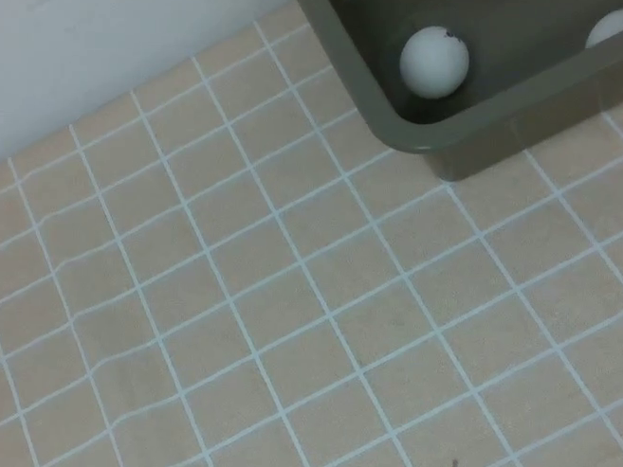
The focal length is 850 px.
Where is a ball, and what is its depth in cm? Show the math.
Pixel: (432, 54)
Opposite edges: (405, 45), (461, 82)
Span in pixels = √((461 − 405)² + (82 − 45)²) = 67 px
True span ≈ 3.9 cm
Distance from the camera = focal length × true span / span in pixels = 850 × 3.9 / 67 = 49.5 cm
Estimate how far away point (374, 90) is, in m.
0.42
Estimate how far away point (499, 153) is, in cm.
48.0
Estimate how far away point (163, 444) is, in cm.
47.9
